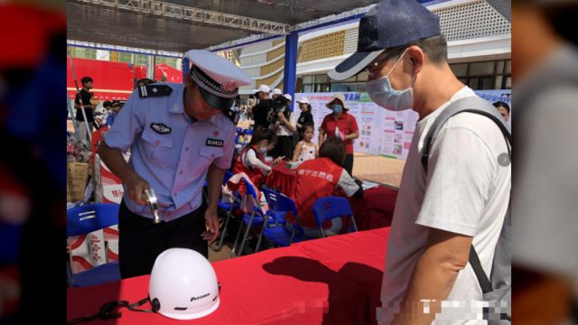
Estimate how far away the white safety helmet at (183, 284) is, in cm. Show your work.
Endpoints: (183, 248), (183, 320)
True size ≈ 26.0 cm
Apparent size = 320 - 248 = 72 px
Focal length ≈ 370 px
Distance from the camera = focal length × true size / apparent size = 370 × 26.0 / 72 = 133.6 cm
